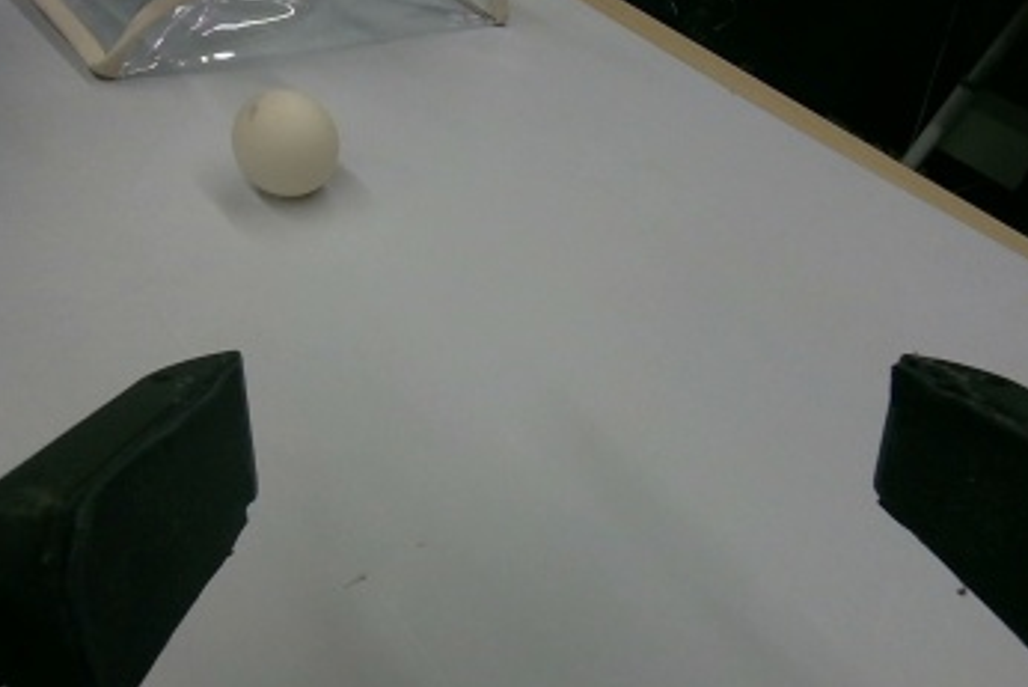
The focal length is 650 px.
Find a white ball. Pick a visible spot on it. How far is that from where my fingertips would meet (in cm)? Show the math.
Where the fingertips would meet: pixel (561, 373), depth ≈ 11.2 cm
White ball: pixel (286, 141), depth ≈ 23.3 cm
Ahead = object depth - fingertip depth = 23.3 - 11.2 = 12.1 cm
Right of the fingertips ≈ -9.0 cm
Down from the fingertips ≈ -7.7 cm
Straight-line distance = √(ahead² + right² + down²) = √(12.1² + (-9.0)² + (-7.7)²) = 16.9 cm
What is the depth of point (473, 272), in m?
0.250
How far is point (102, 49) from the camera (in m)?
0.303
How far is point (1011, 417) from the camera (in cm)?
7.0
